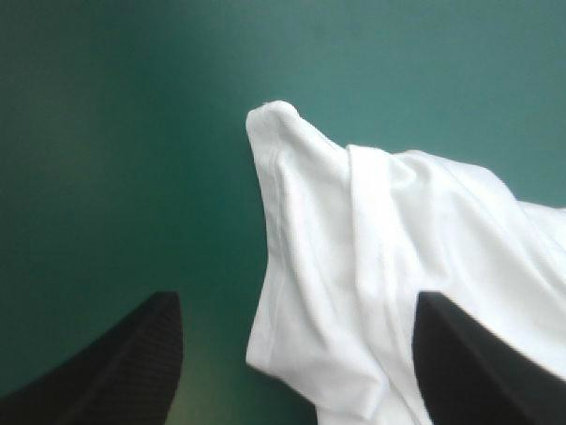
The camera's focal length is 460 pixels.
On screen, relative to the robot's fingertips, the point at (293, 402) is lower.
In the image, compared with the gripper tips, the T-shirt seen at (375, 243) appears higher.
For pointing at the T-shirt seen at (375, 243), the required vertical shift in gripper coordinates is down.
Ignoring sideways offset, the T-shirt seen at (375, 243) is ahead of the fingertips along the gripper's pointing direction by 160 mm.
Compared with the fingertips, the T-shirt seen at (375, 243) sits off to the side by 49 mm right.
